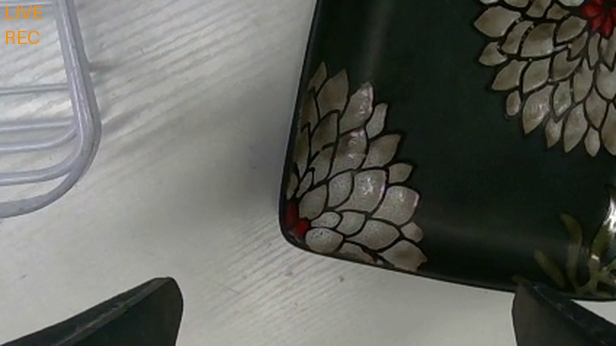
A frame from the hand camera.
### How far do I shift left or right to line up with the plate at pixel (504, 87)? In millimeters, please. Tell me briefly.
Roughly 69 mm right.

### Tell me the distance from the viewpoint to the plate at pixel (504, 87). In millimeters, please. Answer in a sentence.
It's roughly 265 mm from the lens.

